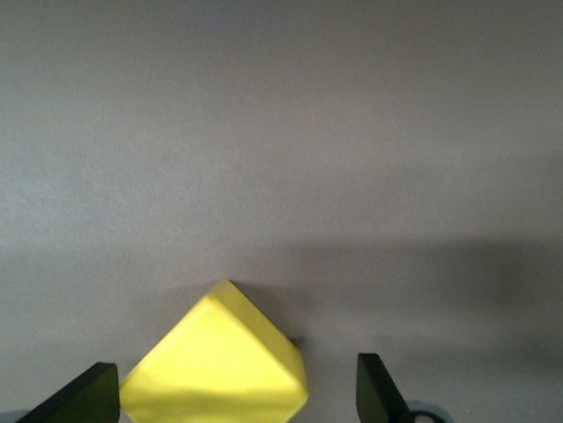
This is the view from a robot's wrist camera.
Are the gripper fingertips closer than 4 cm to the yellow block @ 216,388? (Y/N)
Y.
